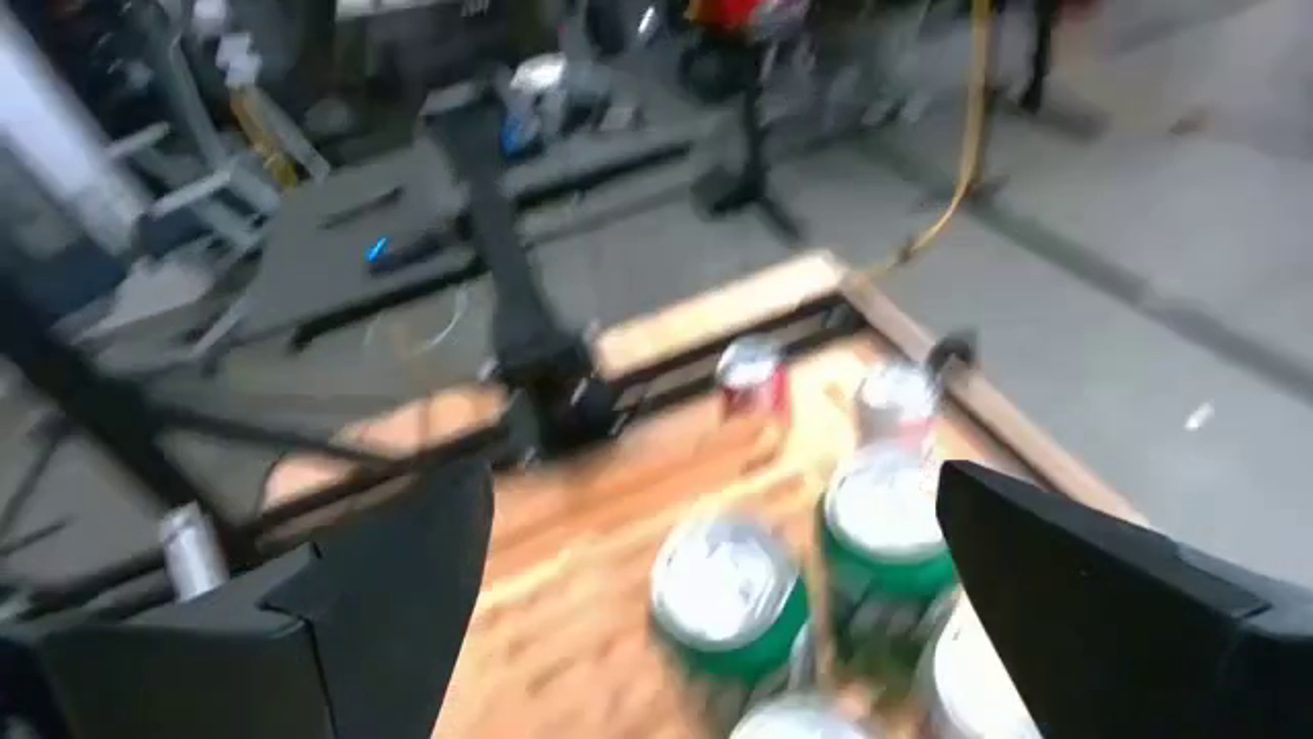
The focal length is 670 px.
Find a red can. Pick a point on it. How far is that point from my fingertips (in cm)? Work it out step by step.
Where the fingertips would meet: pixel (734, 482), depth ≈ 10.9 cm
Red can: pixel (749, 368), depth ≈ 60.0 cm
Forward = object depth - fingertip depth = 60.0 - 10.9 = 49.1 cm
Right of the fingertips ≈ 6.2 cm
Down from the fingertips ≈ -1.8 cm
Total distance = √(forward² + right² + down²) = √(49.1² + 6.2² + (-1.8)²) = 49.5 cm
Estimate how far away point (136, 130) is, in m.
2.791
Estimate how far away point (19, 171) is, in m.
2.405
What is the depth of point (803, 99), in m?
3.269
